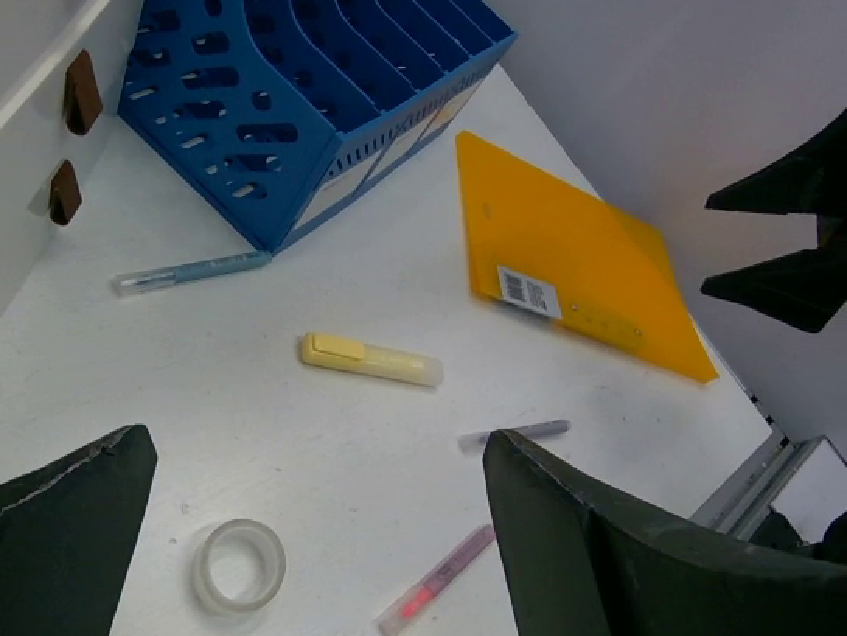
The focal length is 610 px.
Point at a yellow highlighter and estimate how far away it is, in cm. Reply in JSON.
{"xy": [373, 359], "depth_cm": 45.5}
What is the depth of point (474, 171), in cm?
65.9
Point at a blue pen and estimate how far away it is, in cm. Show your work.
Location: (191, 274)
Edge pixels: (113, 287), (271, 259)
Span in pixels = √((271 - 113)² + (287 - 259)²) = 160 px
True span ≈ 11.8 cm
Distance from the camera = focal length · true span / span in pixels = 610 · 11.8 / 160 = 45.0 cm
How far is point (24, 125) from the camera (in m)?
0.26
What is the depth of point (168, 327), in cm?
40.5
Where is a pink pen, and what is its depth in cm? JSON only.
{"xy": [439, 579], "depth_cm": 40.4}
